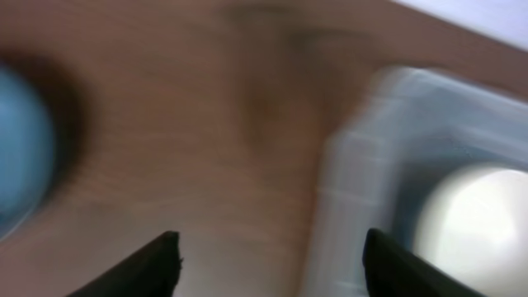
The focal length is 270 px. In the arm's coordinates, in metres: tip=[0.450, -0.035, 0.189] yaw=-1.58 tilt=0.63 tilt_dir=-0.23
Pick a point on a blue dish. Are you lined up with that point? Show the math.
Blue dish: pixel (26, 124)
Spot straight below the gripper: (236, 209)
Offset right in the image ≈ -0.218 m
Offset up in the image ≈ 0.085 m
Image right, in the arm's axes = (cos(yaw), sin(yaw)) = (cos(-1.58), sin(-1.58)) = (-0.009, -1.000)
Image up, in the arm's axes = (-sin(yaw), cos(yaw)) = (1.000, -0.009)
Move = offset right × image right + offset up × image up = -0.218 × (-0.009, -1.000) + 0.085 × (1.000, -0.009) = (0.087, 0.217) m
Target = tip + move = (0.450, -0.035) + (0.087, 0.217) = (0.537, 0.182) m
Length of the move = √(0.087² + 0.217²) = 0.234 m
Lined up (within 0.02 m)? 0.234 ≥ 0.02, so no
